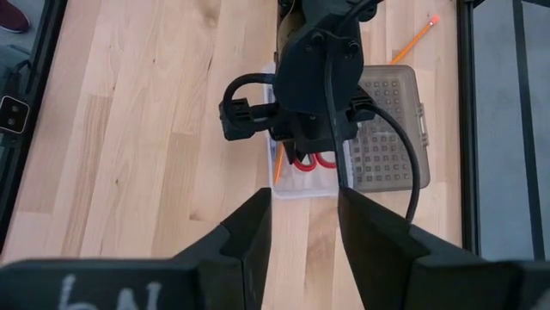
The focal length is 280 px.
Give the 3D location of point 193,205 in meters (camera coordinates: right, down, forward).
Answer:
(-0.122, 0.077, 0.427)

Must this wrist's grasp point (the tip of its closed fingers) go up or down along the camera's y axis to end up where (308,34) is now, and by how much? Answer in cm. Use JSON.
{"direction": "up", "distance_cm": 9.8}

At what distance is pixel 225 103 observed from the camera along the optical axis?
295 millimetres

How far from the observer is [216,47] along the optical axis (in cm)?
47.5

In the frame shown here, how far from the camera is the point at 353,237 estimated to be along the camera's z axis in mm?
89

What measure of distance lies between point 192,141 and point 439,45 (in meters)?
0.54

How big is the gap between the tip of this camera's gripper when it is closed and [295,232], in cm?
35.9

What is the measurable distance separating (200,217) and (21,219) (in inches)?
9.59

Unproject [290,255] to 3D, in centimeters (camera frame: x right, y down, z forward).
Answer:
(2.8, 16.0, 44.4)

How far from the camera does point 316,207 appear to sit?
1.525ft

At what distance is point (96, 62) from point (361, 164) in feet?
1.54

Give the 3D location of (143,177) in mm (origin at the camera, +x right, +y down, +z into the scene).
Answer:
(-196, 34, 419)

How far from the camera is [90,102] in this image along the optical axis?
1.384ft

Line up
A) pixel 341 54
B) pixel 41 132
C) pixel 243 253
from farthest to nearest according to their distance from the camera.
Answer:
pixel 41 132 → pixel 341 54 → pixel 243 253

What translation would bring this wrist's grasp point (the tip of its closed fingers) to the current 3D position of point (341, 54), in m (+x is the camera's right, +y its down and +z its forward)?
(0.037, -0.088, 0.081)

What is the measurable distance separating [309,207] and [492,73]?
1.87 meters

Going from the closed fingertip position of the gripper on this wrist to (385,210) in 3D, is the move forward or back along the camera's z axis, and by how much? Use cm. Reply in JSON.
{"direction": "back", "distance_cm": 2.4}

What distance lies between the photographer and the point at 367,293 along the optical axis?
0.08m

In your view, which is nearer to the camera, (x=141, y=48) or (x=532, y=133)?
(x=141, y=48)

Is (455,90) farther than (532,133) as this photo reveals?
No

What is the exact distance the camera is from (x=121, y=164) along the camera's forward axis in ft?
1.36

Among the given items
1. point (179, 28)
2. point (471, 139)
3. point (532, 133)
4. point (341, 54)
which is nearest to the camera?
point (341, 54)

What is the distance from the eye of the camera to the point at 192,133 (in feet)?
1.46

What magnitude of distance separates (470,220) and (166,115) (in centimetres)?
57.3

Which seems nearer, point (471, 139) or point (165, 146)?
point (165, 146)

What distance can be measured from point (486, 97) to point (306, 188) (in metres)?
1.75

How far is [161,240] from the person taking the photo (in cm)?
41.1
